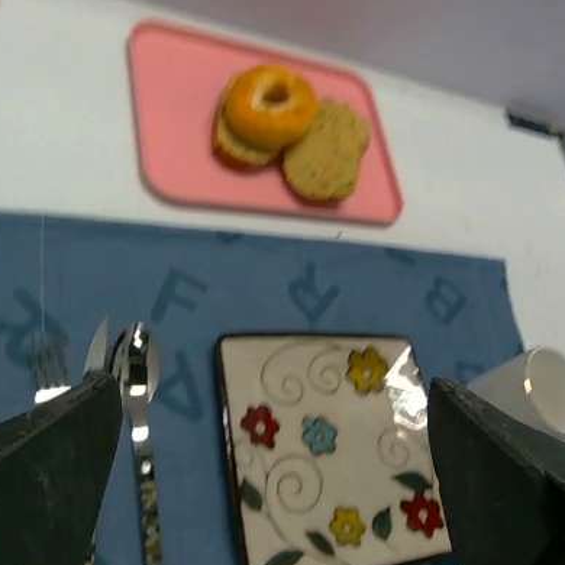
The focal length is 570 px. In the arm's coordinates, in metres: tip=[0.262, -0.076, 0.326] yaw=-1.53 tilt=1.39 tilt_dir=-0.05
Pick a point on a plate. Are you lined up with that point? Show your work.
Plate: pixel (336, 501)
Going straight down, the gripper lands at: (75, 532)
Gap right in the image ≈ 0.207 m
Gap up in the image ≈ 0.039 m
Image right, in the arm's axes = (cos(yaw), sin(yaw)) = (cos(-1.53), sin(-1.53)) = (0.041, -0.999)
Image up, in the arm's axes = (-sin(yaw), cos(yaw)) = (0.999, 0.041)
Move = gap right * image right + gap up * image up = 0.207 * (0.041, -0.999) + 0.039 * (0.999, 0.041) = (0.047, -0.205) m
New position = tip + move = (0.262, -0.076) + (0.047, -0.205) = (0.309, -0.281) m
Distance to move = sqrt(0.047^2 + (-0.205)^2) = 0.210 m
Lined up (within 0.02 m)? 0.210 >= 0.02, so no
